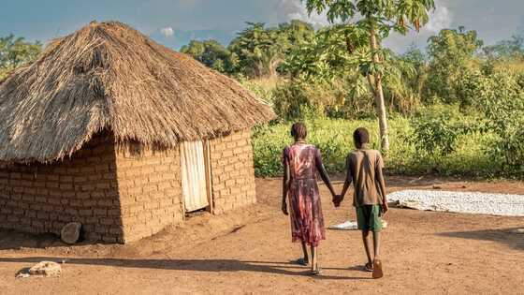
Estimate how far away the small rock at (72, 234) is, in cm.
787.1
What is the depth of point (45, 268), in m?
6.500
